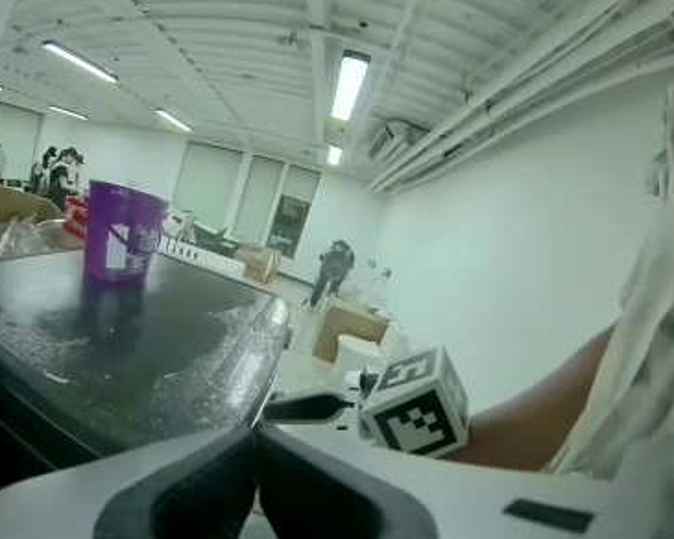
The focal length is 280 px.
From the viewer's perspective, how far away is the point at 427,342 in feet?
8.886

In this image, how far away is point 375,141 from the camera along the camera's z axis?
13.181 feet

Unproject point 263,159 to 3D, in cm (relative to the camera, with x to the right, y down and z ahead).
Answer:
(-129.0, -207.8, 490.3)

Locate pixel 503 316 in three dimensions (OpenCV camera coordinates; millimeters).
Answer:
(1127, 296, 1846)

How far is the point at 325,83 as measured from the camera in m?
2.591

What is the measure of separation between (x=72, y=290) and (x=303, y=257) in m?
4.972

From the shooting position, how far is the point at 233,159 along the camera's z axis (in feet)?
15.629

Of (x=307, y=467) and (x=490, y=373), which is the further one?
(x=490, y=373)

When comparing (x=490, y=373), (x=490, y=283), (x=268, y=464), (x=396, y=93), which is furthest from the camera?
(x=396, y=93)

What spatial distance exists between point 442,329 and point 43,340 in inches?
107.04

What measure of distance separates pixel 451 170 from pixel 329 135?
205.0cm

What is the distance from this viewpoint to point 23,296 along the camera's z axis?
23.1 centimetres

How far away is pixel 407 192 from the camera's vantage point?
5019 mm

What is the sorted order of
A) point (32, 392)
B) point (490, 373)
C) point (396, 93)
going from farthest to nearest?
point (396, 93), point (490, 373), point (32, 392)

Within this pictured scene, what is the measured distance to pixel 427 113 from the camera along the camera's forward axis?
3001 mm

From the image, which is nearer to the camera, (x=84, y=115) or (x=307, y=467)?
(x=307, y=467)

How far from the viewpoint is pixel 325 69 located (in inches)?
90.88

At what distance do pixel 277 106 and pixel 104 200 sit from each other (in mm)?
4165

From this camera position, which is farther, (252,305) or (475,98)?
(475,98)

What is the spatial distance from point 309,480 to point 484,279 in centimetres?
241.9

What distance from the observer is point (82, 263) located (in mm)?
417

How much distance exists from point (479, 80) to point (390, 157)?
251.4 cm

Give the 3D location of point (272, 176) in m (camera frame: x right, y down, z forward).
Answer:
(-1.132, -1.751, 4.960)
